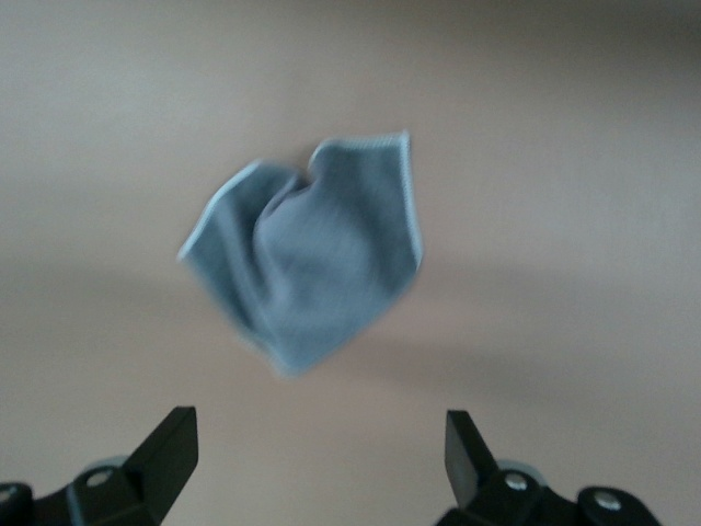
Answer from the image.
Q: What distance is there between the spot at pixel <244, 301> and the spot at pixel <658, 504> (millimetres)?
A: 459 millimetres
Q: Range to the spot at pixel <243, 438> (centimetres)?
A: 40.4 centimetres
